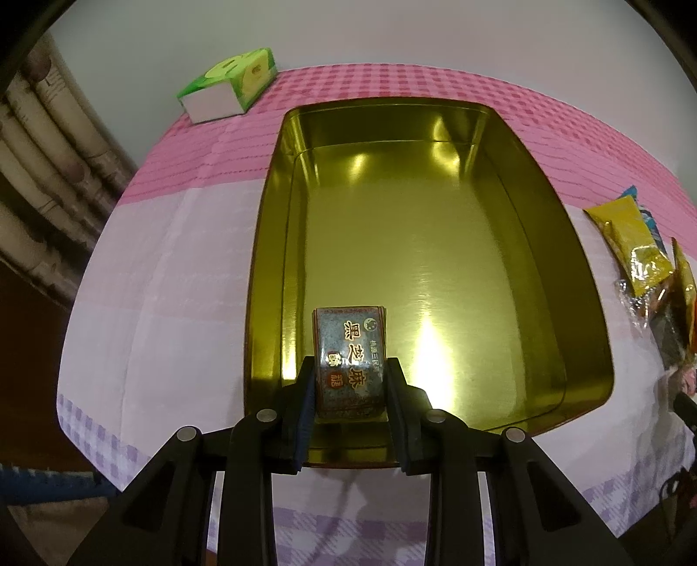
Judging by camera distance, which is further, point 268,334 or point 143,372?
point 143,372

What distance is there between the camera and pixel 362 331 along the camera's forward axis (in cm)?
11.2

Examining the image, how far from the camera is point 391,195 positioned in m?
0.188

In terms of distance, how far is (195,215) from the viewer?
20.4 centimetres

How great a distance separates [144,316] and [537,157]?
398 mm

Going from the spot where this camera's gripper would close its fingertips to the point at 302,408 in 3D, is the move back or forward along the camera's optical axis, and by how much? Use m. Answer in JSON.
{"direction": "back", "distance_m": 0.048}

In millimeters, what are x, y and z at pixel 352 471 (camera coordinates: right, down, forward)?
(2, 94, 120)

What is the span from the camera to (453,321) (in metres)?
0.149

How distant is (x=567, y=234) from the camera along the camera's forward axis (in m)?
0.116

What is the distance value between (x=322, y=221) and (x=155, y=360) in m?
0.161

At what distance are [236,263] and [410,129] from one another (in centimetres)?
18.2

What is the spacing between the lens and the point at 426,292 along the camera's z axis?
0.515 ft

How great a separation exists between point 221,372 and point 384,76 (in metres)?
0.402

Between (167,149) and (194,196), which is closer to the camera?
(194,196)

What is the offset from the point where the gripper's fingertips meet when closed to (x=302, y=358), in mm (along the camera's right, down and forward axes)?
(-26, 2, 17)

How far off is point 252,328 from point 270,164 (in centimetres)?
10.0

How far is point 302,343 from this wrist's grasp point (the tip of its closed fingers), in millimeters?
34

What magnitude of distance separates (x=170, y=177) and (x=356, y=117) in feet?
0.717

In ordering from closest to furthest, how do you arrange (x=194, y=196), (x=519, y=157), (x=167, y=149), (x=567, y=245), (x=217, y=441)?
(x=217, y=441) → (x=567, y=245) → (x=519, y=157) → (x=194, y=196) → (x=167, y=149)

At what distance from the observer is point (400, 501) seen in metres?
0.110

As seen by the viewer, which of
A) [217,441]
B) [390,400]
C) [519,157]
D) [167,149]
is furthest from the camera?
[167,149]

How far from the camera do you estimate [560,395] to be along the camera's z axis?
0.121m

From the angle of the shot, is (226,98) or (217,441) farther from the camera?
(226,98)

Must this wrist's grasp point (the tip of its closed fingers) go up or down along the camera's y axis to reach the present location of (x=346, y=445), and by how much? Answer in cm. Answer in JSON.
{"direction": "down", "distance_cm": 4.5}

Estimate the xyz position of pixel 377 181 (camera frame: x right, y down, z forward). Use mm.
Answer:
(22, -88, 194)

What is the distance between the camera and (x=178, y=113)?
1.295 ft

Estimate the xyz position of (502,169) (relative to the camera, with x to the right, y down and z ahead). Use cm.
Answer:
(12.7, -10.4, 17.8)
